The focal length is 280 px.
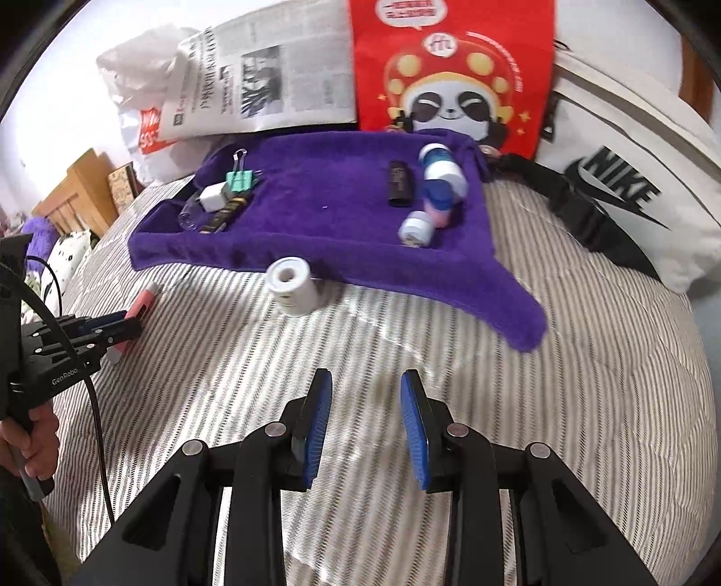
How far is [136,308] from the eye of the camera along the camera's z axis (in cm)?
19.0

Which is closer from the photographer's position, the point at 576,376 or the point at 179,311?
the point at 576,376

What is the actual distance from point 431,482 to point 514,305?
0.399 feet

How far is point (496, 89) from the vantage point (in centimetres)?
21.2

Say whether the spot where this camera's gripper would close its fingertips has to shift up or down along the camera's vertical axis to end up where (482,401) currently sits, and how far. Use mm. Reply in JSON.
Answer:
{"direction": "down", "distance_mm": 19}

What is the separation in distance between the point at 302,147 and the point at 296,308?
24.6 centimetres

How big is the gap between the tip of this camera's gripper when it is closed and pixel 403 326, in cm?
5.7

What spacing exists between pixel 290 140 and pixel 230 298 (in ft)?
0.772

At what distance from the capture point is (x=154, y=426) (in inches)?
5.54

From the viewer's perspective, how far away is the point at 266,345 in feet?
0.578

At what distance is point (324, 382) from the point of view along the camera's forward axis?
0.107 meters

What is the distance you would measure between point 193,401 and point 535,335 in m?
0.227

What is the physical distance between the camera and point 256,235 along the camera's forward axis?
0.182 m

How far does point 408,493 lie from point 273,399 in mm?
95

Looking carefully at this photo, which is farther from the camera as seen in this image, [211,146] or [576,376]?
[211,146]

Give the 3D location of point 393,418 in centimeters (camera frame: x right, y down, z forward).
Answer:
(1.5, 6.2, 14.4)

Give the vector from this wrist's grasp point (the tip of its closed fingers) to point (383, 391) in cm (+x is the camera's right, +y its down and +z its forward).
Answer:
(0.9, 1.3, 2.4)

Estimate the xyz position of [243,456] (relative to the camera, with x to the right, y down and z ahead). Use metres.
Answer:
(-0.034, 0.041, 0.063)

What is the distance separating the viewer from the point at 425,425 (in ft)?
0.273

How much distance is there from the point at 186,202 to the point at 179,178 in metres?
0.186

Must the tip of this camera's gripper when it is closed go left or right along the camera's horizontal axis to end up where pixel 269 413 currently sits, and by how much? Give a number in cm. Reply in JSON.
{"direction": "left", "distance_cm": 5.8}

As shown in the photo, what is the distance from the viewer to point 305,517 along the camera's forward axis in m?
0.112

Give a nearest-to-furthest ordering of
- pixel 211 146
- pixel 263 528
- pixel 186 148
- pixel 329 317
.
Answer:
pixel 263 528, pixel 329 317, pixel 186 148, pixel 211 146

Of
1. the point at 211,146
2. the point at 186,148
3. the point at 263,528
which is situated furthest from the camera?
the point at 211,146

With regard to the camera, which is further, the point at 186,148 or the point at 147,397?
the point at 186,148

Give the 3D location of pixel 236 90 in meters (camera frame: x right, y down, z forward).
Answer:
(-0.175, -0.290, 0.259)

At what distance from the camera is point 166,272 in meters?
0.228
